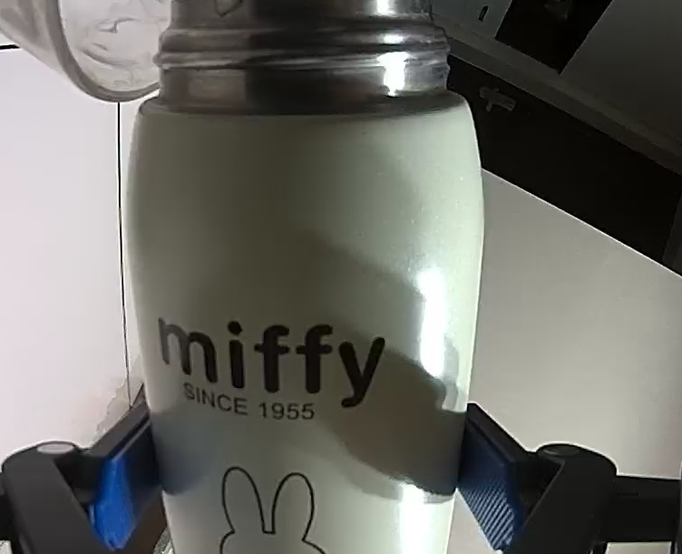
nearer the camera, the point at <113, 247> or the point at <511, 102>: point at <113, 247>
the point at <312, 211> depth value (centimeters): 8.9
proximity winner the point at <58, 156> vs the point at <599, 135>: point at <58, 156>
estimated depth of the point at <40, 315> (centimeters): 28.8
